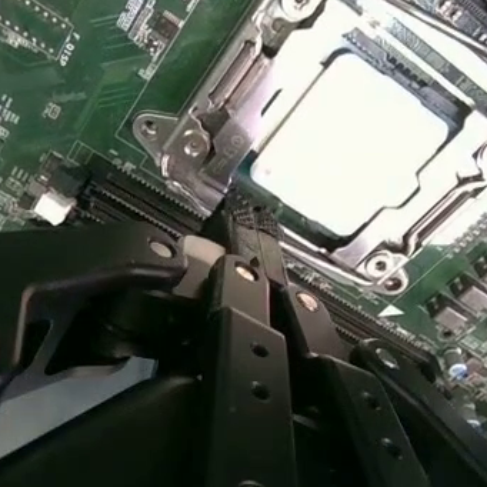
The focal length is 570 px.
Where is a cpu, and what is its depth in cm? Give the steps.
Pixel: (354, 139)
Edge pixels: (305, 215), (400, 85)
Size in pixels = sqrt((400 - 305)**2 + (215 - 85)**2) = 161 px
True size ~ 4.3 cm
Depth = focal length * true size / size in pixels = 570 * 4.3 / 161 = 15.2 cm
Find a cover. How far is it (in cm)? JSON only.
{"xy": [226, 102], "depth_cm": 15.0}
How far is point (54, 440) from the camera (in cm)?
6.8
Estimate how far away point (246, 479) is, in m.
0.066
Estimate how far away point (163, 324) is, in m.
0.110
